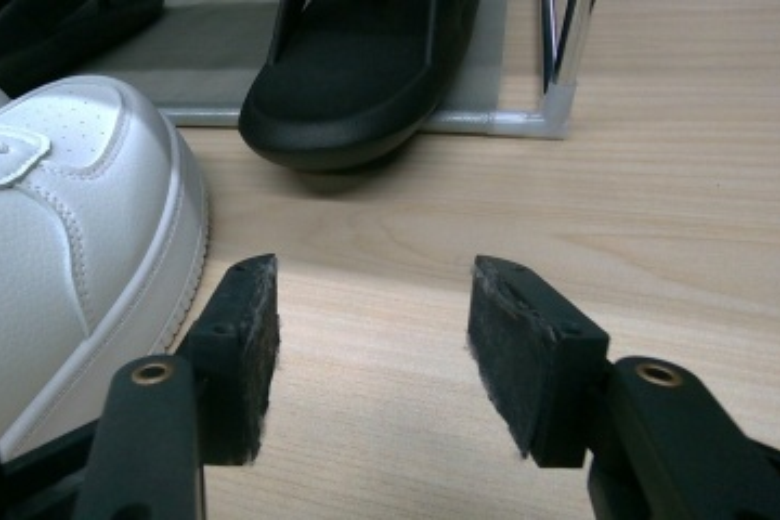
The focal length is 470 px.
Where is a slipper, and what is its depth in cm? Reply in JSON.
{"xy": [352, 85], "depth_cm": 20.6}
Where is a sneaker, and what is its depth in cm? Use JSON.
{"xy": [42, 202], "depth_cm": 13.7}
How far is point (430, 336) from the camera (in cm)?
15.8
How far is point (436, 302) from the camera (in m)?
0.167
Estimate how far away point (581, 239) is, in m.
0.178
